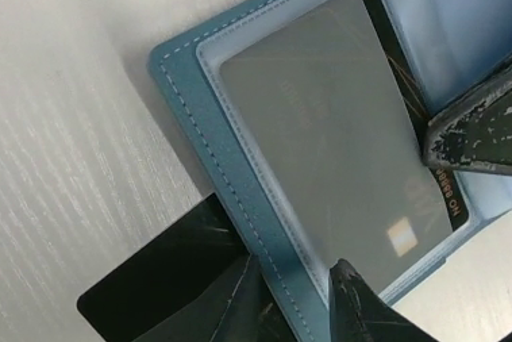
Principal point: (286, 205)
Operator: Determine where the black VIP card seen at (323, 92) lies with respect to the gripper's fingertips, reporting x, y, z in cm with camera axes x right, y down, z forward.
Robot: (1.0, -5.1, 0.1)
